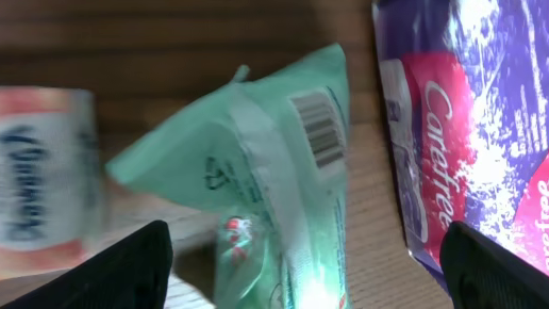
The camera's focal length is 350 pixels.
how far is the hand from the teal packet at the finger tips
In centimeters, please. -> 2.8 centimetres
